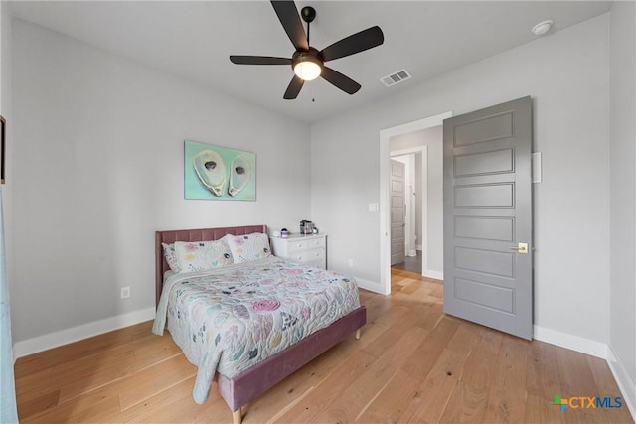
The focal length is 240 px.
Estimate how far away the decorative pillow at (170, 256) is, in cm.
273.6
